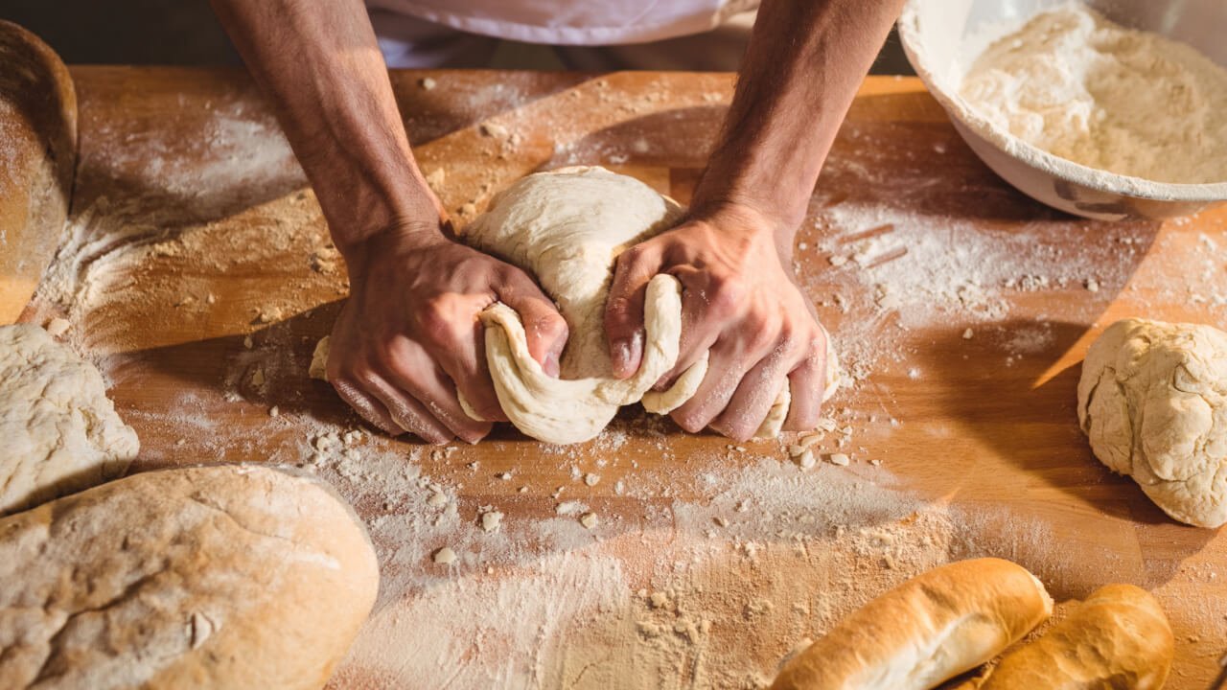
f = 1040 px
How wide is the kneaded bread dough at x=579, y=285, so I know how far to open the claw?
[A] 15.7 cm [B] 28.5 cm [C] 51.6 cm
[A]
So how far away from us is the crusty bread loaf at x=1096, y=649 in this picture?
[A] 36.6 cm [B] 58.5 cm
[B]
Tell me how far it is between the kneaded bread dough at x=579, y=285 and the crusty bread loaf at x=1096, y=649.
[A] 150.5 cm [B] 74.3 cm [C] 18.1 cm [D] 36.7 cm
[D]
